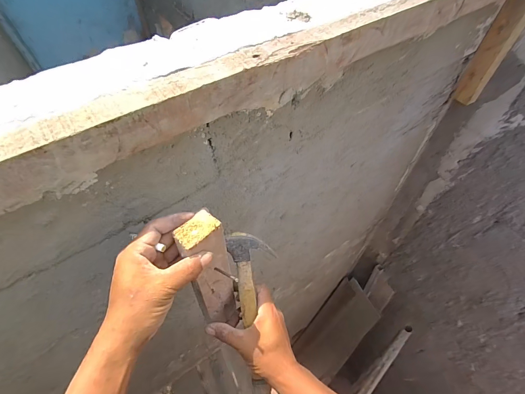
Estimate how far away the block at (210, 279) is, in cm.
40.9
